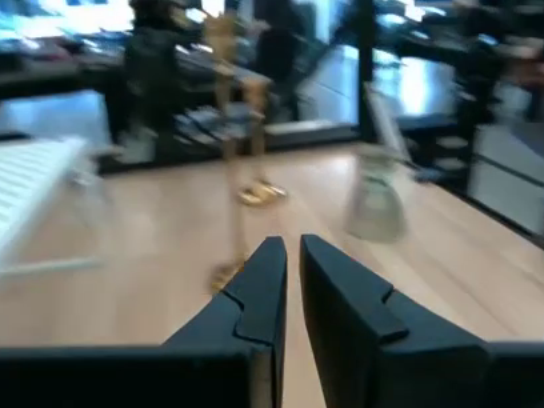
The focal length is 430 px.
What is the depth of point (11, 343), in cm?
35.3
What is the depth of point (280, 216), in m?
0.537
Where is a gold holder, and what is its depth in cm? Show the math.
Location: (260, 195)
Edge pixels: (262, 79), (262, 206)
Apparent span = 206 - 79 = 127 px
Actual span ≈ 16.4 cm
Depth = focal length · actual span / apparent span = 430 · 16.4 / 127 = 55.5 cm
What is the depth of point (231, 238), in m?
0.495
